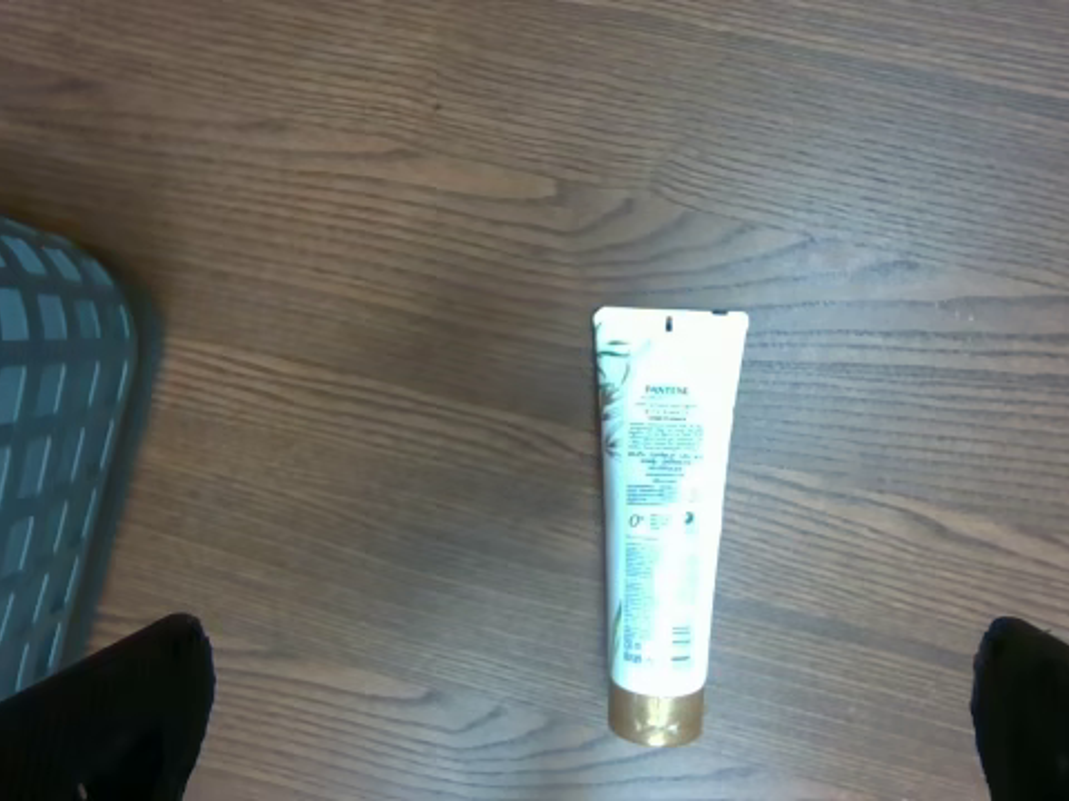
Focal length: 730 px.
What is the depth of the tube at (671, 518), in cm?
36.5
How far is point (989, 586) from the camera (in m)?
0.378
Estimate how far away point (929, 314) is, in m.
0.367
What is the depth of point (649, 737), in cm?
35.4
